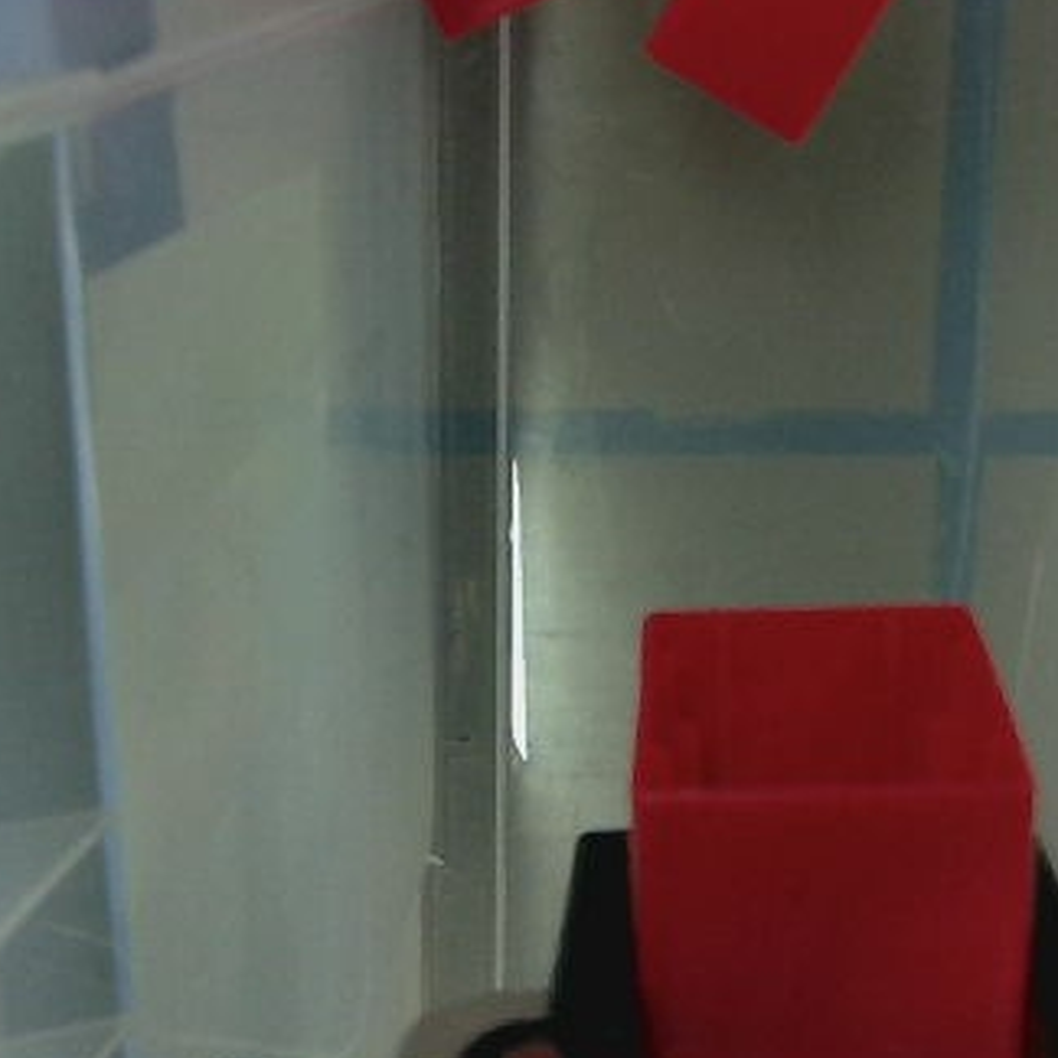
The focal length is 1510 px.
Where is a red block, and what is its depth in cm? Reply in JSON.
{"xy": [785, 853], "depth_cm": 12.1}
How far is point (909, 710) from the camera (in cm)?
14.2
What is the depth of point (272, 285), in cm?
21.3
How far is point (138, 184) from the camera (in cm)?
16.9
